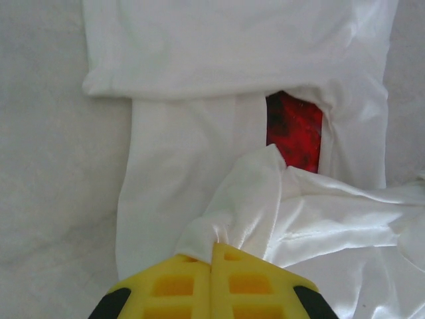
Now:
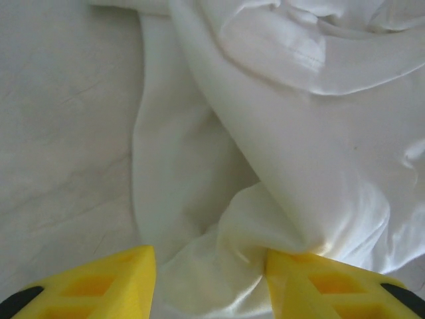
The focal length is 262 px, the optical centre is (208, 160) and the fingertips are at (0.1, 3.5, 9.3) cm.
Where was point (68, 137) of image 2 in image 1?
[69, 200]
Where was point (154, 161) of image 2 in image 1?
[135, 217]
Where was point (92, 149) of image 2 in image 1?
[87, 208]
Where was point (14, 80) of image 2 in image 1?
[32, 157]
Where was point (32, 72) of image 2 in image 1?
[45, 149]
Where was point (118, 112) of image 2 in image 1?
[109, 178]
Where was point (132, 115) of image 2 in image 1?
[120, 180]
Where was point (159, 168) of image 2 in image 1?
[138, 223]
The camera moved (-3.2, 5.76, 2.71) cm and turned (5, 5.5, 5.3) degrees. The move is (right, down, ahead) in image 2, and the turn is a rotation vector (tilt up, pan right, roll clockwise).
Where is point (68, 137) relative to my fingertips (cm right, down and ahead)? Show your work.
Same point in image 1: (69, 200)
Lens distortion: small
Corrected for the turn = (69, 200) rotated by (-5, -5.5, -5.3) degrees = (38, 242)
Disparity in y = 242 − 137 = 105 px
Pixels from centre = 242 − 160 = 82 px
Depth = (focal length × move down − pixels from centre × move ahead) ÷ disparity = (262 × 5.76 − 82 × 2.71) ÷ 105 = (1509.12 − 222.22) ÷ 105 = 1286.9 ÷ 105 = 12.3 cm
Right of the camera = (x − centre x) × depth ÷ focal length = (68 − 208) × 12.3 ÷ 262 = -6.6 cm
Down from the camera = (y − centre y) × depth ÷ focal length = (137 − 160) × 12.3 ÷ 262 = -1.1 cm
Offset = (right, down, depth) − fingertips = (-6.6, -1.1, 12.3) − (0.1, 3.5, 9.3) = (-6.7, -4.6, 3.0) cm
Would the fingertips close on that exact spot? no
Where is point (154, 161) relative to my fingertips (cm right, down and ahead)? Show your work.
Same point in image 1: (135, 217)
Lens distortion: small
Corrected for the turn = (135, 217) rotated by (-5, -5.5, -5.3) degrees = (112, 252)
Disparity in y = 252 − 161 = 91 px
Pixels from centre = 252 − 160 = 92 px
Depth = (focal length × move down − pixels from centre × move ahead) ÷ disparity = (262 × 5.76 − 92 × 2.71) ÷ 91 = (1509.12 − 249.32) ÷ 91 = 1259.8 ÷ 91 = 13.8 cm
Right of the camera = (x − centre x) × depth ÷ focal length = (154 − 208) × 13.8 ÷ 262 = -2.8 cm
Down from the camera = (y − centre y) × depth ÷ focal length = (161 − 160) × 13.8 ÷ 262 = 0.1 cm
Offset = (right, down, depth) − fingertips = (-2.8, 0.1, 13.8) − (0.1, 3.5, 9.3) = (-2.9, -3.4, 4.5) cm
Would the fingertips close on that exact spot? no
